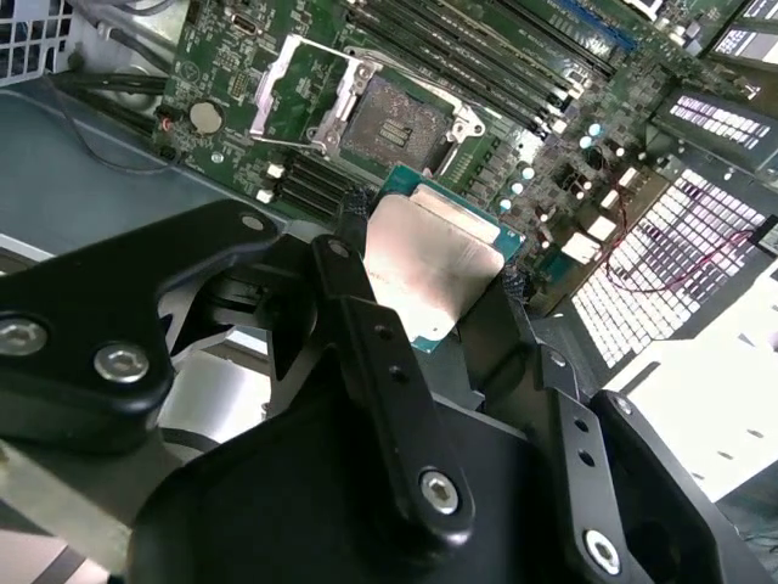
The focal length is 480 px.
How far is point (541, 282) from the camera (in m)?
0.37
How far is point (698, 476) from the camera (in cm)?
54.1
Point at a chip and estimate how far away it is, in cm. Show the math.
Location: (395, 128)
Endpoints: (356, 110), (431, 150)
Size in the image = sqrt((431 - 356)^2 + (150 - 110)^2) = 85 px
True size: about 5.6 cm
Distance from the camera = focal length * true size / size in the image = 480 * 5.6 / 85 = 31.6 cm
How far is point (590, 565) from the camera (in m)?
0.06
